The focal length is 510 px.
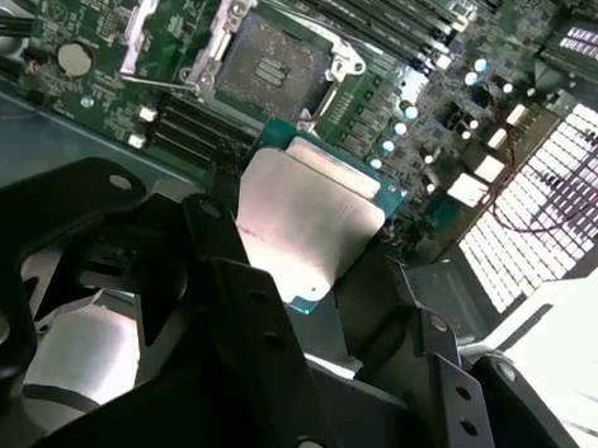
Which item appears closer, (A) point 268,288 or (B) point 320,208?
(A) point 268,288

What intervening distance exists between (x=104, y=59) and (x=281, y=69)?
11.2 cm

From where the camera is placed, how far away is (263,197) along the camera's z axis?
139mm

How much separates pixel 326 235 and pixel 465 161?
0.771 feet

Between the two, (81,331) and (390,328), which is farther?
(81,331)

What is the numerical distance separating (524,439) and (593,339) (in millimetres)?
460

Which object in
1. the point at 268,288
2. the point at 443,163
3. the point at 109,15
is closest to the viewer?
the point at 268,288

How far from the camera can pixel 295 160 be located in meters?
0.134

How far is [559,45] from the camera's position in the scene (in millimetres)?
319

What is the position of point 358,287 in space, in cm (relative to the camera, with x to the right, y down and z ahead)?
(1.7, 1.8, 14.6)

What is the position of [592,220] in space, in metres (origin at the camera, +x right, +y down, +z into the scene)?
(0.141, -0.002, 0.253)

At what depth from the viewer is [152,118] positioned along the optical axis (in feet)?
1.047

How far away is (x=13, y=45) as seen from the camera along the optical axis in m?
0.322

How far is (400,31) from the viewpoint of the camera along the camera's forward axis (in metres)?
0.318

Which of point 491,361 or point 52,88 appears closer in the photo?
point 491,361

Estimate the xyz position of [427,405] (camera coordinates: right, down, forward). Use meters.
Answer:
(0.022, 0.031, 0.087)

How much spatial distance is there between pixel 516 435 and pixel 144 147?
29.0 centimetres

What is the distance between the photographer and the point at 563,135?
12.19 inches

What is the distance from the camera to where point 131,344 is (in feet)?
1.362

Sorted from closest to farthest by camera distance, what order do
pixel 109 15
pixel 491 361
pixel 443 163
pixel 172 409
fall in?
1. pixel 172 409
2. pixel 491 361
3. pixel 109 15
4. pixel 443 163

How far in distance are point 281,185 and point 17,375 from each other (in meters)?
0.089

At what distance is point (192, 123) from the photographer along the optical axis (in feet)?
1.101

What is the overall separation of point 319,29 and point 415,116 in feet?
0.271
